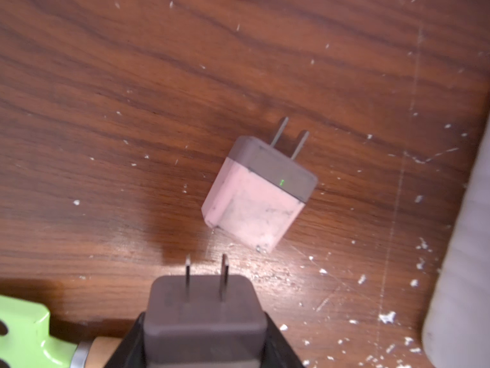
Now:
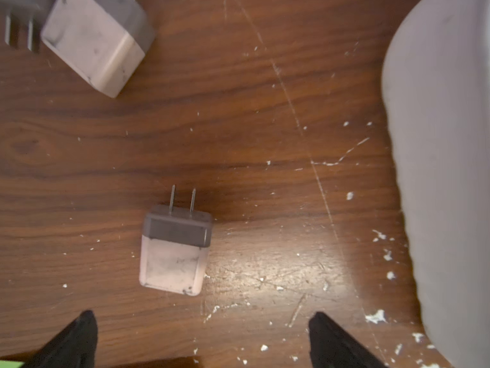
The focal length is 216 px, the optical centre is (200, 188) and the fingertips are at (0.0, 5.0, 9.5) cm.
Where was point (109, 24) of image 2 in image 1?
out of view
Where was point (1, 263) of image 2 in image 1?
out of view
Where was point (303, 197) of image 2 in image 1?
[381, 186]
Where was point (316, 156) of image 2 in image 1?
[411, 148]
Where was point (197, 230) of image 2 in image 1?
[306, 179]
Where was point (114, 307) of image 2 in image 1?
[136, 247]
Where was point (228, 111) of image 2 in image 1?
[357, 60]
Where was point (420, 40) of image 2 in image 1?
out of view
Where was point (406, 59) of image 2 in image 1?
out of view
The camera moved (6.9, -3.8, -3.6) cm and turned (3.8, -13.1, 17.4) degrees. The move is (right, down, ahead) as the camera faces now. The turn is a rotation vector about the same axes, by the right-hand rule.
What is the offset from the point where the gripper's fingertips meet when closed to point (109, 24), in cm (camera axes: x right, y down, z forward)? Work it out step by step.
Same point in image 1: out of view, so can't triangulate
Depth by eye ≈ 10.5 cm
Right of the camera ≈ -4.4 cm
Down from the camera ≈ -7.5 cm
Offset = (right, down, depth) - fingertips = (-4.4, -7.5, 10.5) - (0.0, 5.0, 9.5) = (-4.4, -12.5, 1.0) cm
Between the fingers? no
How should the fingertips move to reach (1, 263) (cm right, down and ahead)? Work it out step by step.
Same point in image 1: out of view, so can't triangulate
Depth by eye ≈ 16.2 cm
Right of the camera ≈ -15.0 cm
Down from the camera ≈ 5.3 cm
Offset = (right, down, depth) - fingertips = (-15.0, 5.3, 16.2) - (0.0, 5.0, 9.5) = (-15.0, 0.3, 6.7) cm
Between the fingers? no
